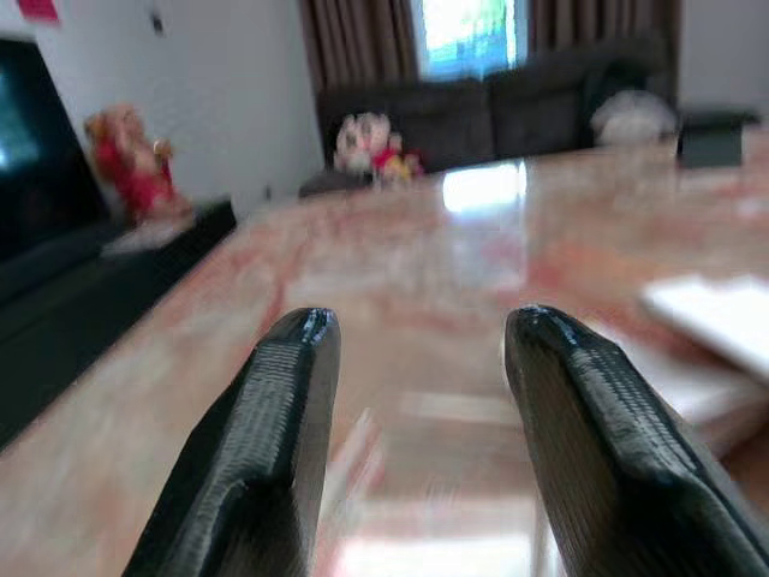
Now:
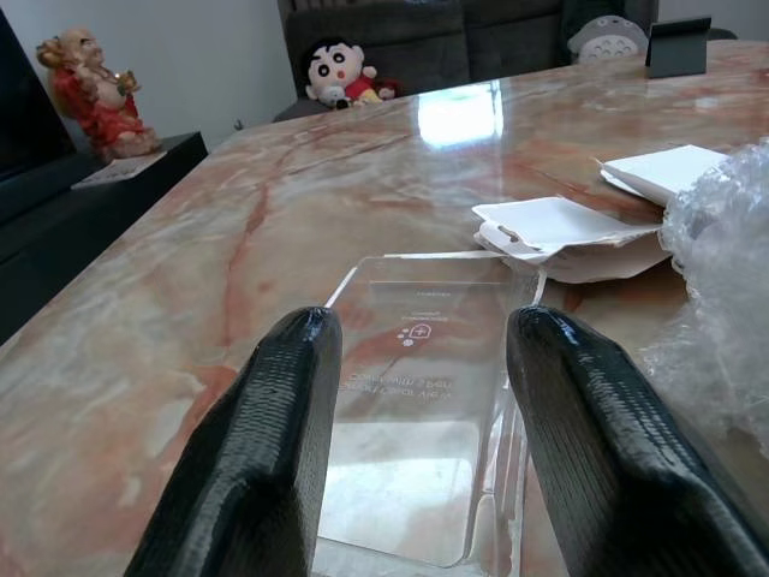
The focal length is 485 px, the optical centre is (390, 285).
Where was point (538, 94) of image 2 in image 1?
[565, 184]
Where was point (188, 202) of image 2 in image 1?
[203, 293]
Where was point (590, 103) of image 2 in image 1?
[620, 200]
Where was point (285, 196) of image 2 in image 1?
[301, 295]
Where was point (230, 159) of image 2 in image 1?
[250, 241]
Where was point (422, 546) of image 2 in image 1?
out of view
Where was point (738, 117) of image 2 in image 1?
out of view
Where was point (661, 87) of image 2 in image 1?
[694, 184]
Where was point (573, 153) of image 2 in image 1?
[605, 262]
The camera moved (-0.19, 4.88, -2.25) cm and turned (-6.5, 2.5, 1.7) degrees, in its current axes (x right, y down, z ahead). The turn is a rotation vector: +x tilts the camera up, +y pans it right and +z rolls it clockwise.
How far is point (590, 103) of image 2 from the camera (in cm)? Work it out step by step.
In image 1: (620, 200)
Lens distortion: small
With the camera's turn undone = (620, 200) rotated by (6.5, -2.5, -1.7) degrees = (597, 138)
Disparity in y = 138 - 103 = 35 px
Pixels from centre = 138 - 285 = -147 px
Depth = (focal length × move down - pixels from centre × move ahead) / disparity = (485 × 4.88 - (-147) × (-2.25)) / 35 = (2366.8 - 330.75) / 35 = 2036.05 / 35 = 58.2 cm
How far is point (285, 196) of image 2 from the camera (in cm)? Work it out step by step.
In image 1: (301, 295)
Lens distortion: small
With the camera's turn undone = (301, 295) rotated by (6.5, -2.5, -1.7) degrees = (278, 243)
Disparity in y = 243 - 196 = 47 px
Pixels from centre = 243 - 285 = -42 px
Depth = (focal length × move down - pixels from centre × move ahead) / disparity = (485 × 4.88 - (-42) × (-2.25)) / 47 = (2366.8 - 94.5) / 47 = 2272.3 / 47 = 48.3 cm
